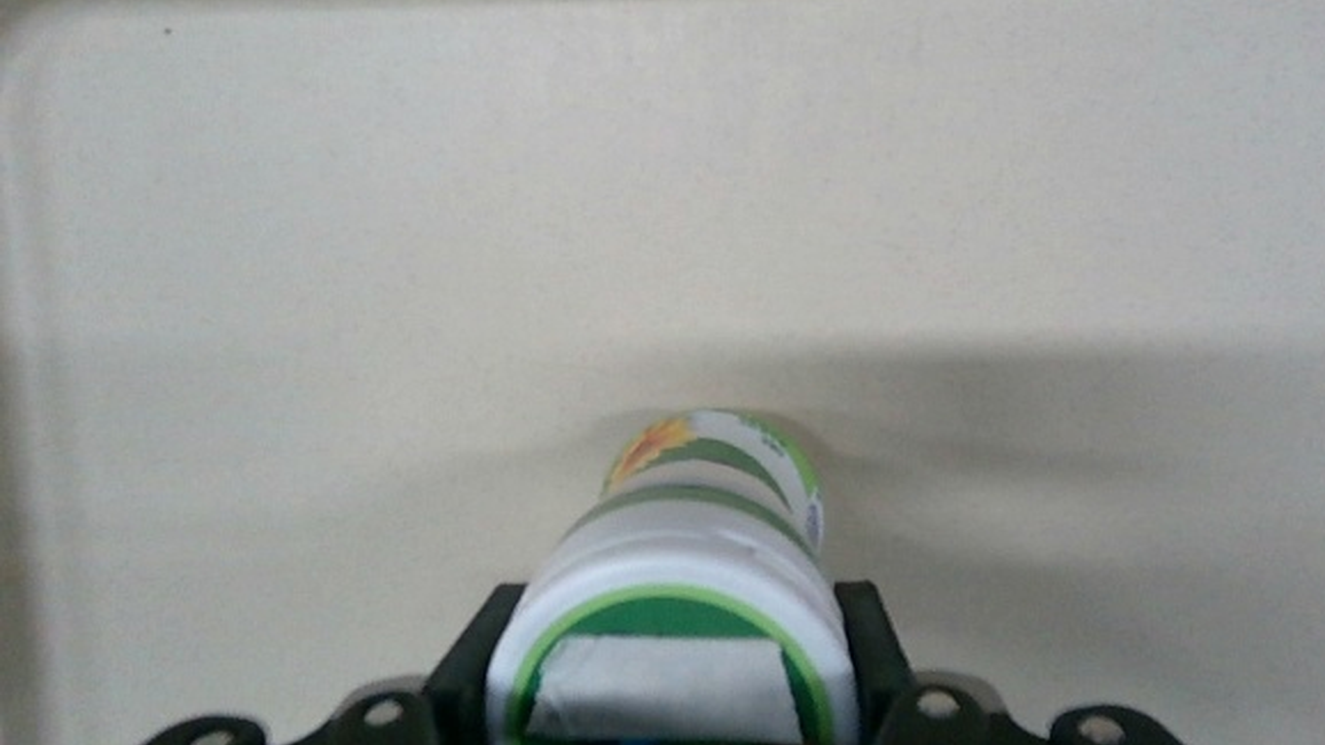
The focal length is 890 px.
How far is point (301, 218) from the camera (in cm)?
21.9
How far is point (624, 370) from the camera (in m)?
0.218
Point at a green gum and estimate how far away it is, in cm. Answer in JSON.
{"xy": [686, 542], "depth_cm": 12.4}
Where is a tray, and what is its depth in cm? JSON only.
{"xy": [1035, 173], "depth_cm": 20.8}
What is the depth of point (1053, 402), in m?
0.213
